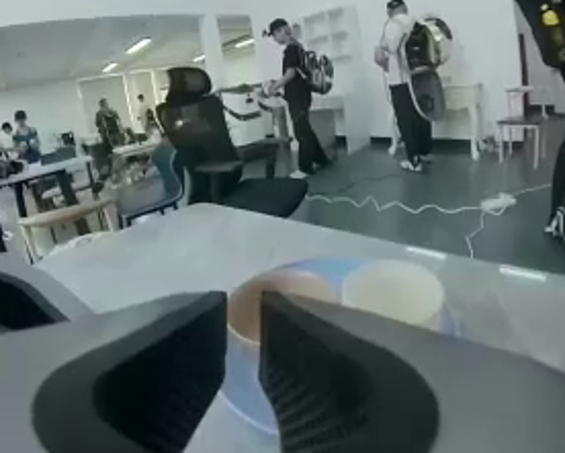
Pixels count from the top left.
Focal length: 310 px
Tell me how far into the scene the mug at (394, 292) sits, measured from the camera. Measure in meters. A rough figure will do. The camera is 0.26 meters from the mug at (394, 292).
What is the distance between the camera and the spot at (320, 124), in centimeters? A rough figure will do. Depth: 418 centimeters.
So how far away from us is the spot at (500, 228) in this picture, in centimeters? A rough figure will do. The camera is 177 centimeters from the spot at (500, 228).
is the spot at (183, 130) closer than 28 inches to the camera No.
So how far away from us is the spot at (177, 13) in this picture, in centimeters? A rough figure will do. 373 centimeters, roughly.
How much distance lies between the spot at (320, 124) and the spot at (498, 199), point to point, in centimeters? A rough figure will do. Around 269 centimeters.
